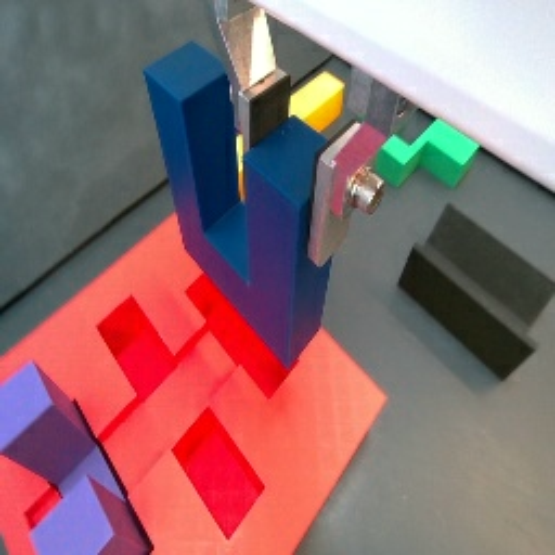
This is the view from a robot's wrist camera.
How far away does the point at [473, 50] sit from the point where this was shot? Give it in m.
Approximately 0.061 m
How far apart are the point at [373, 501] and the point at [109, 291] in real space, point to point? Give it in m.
Approximately 0.257 m
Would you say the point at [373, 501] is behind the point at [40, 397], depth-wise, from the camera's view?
Yep
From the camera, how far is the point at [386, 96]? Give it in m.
Approximately 0.100 m
